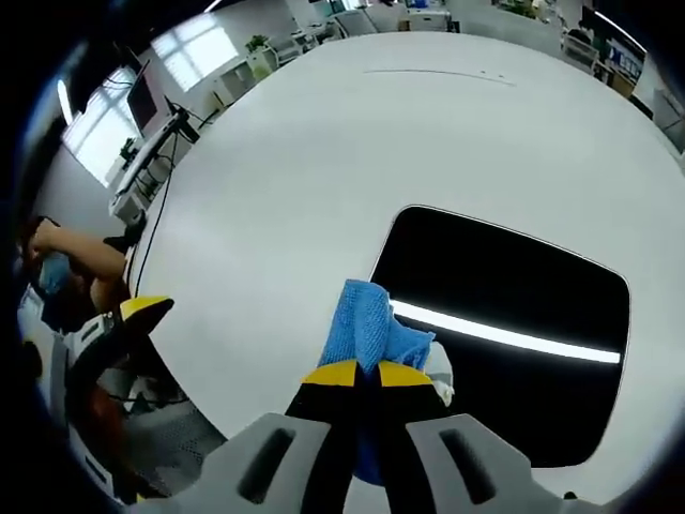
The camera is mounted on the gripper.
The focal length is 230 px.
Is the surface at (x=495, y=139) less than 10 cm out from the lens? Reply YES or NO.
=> NO
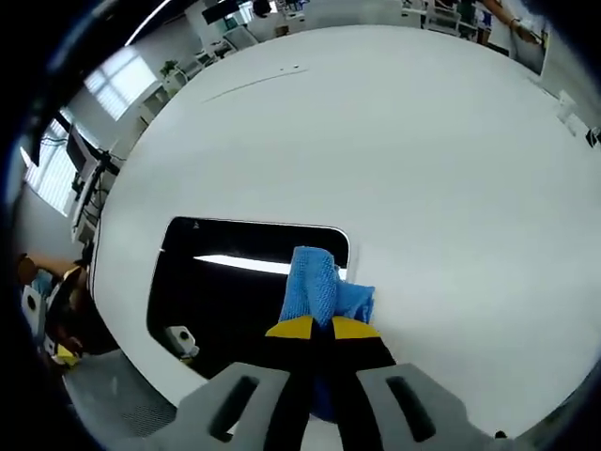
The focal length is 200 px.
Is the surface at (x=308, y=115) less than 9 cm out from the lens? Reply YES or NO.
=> NO
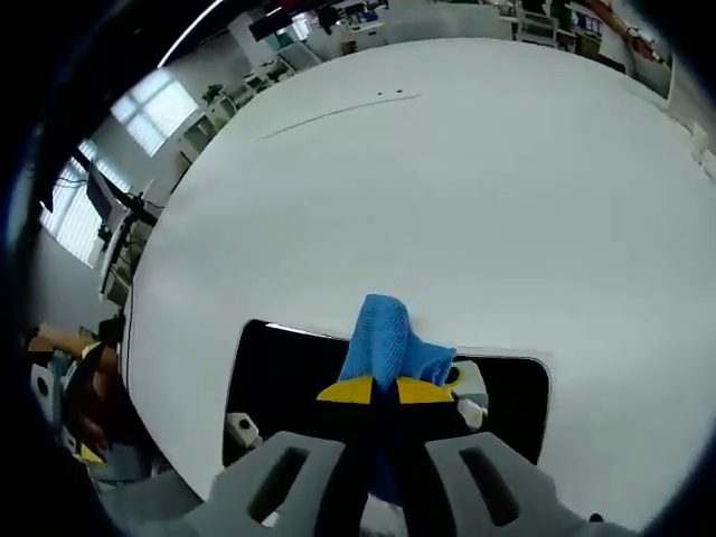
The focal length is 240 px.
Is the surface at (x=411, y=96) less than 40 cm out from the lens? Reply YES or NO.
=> YES
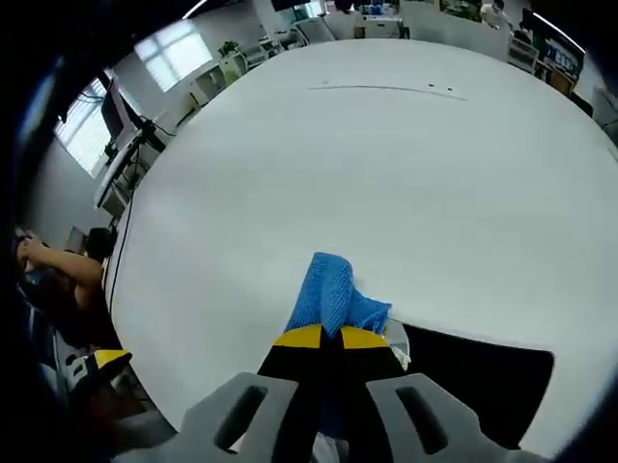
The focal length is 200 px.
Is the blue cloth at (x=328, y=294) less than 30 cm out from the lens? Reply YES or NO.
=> YES
